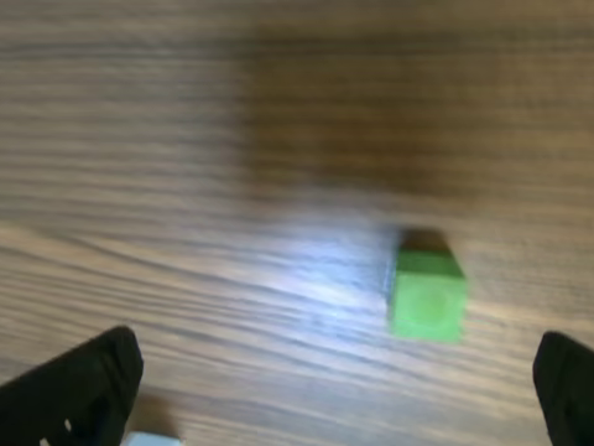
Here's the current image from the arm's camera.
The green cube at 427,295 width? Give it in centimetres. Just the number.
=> 2.8
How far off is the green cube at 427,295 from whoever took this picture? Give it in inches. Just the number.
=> 6.1
